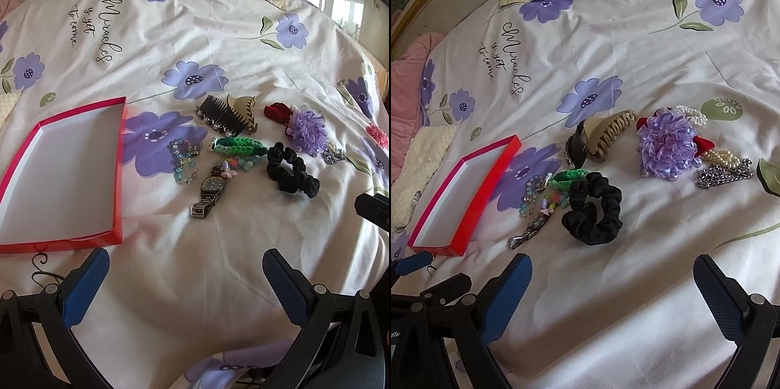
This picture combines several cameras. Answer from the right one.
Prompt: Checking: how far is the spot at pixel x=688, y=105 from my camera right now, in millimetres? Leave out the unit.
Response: 295

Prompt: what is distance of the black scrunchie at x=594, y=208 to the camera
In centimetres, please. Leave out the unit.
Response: 21

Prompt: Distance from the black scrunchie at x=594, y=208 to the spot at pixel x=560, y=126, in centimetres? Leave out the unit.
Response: 30

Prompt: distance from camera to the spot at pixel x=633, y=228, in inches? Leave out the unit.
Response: 8

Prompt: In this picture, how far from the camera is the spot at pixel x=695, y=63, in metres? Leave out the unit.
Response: 0.36

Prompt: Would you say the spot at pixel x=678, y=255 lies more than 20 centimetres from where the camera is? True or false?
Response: false

